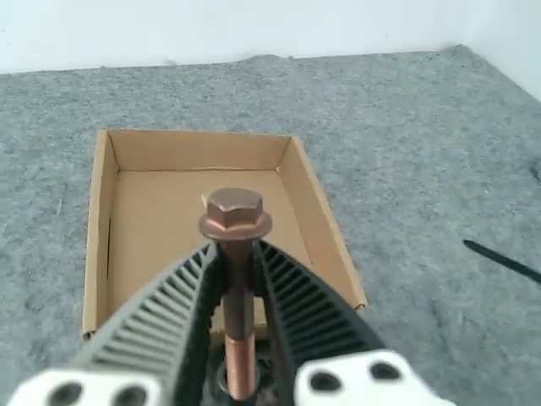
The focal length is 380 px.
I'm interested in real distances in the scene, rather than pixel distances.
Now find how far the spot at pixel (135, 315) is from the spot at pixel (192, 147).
Looks like 21.7 cm.
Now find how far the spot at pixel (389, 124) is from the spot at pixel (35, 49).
Looks like 35.9 cm.
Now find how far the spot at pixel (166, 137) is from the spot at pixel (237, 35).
Looks like 21.3 cm.
